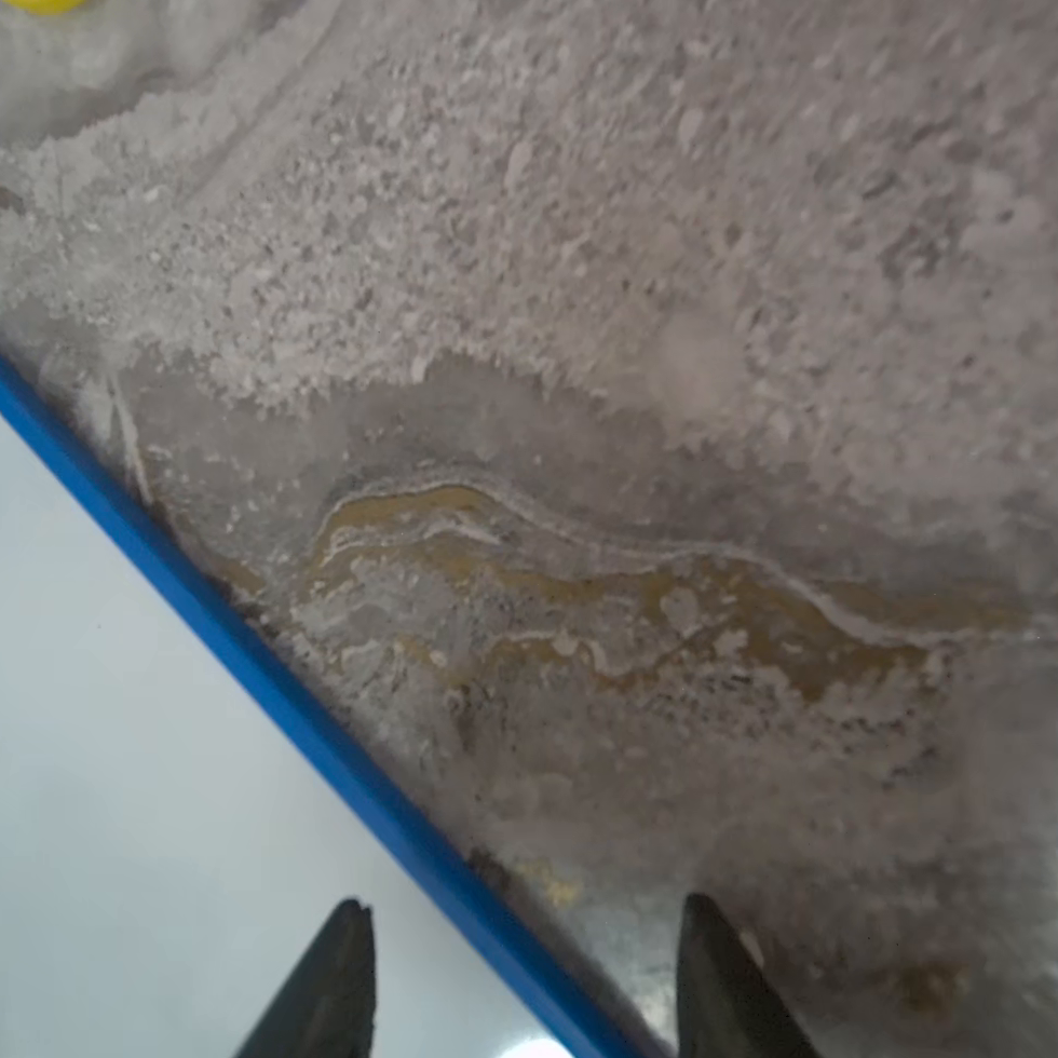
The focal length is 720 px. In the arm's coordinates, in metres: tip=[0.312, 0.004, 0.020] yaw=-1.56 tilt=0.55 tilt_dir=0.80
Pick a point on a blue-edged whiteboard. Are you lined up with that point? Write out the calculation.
Blue-edged whiteboard: pixel (22, 818)
Spot straight below the gripper: (565, 896)
Offset right in the image ~ -0.119 m
Offset up in the image ~ -0.012 m (measured parallel to the ground, though from here the point appears above the landing spot)
Image right, in the arm's axes = (cos(yaw), sin(yaw)) = (cos(-1.56), sin(-1.56)) = (0.011, -1.000)
Image up, in the arm's axes = (-sin(yaw), cos(yaw)) = (1.000, 0.011)
Move = offset right * image right + offset up * image up = -0.119 * (0.011, -1.000) + (-0.012) * (1.000, 0.011) = (-0.013, 0.119) m
New position = tip + move = (0.312, 0.004) + (-0.013, 0.119) = (0.299, 0.123) m
Length of the move = sqrt((-0.013)**2 + 0.119**2) = 0.120 m
Lined up (within 0.02 m)? 0.120 >= 0.02, so no
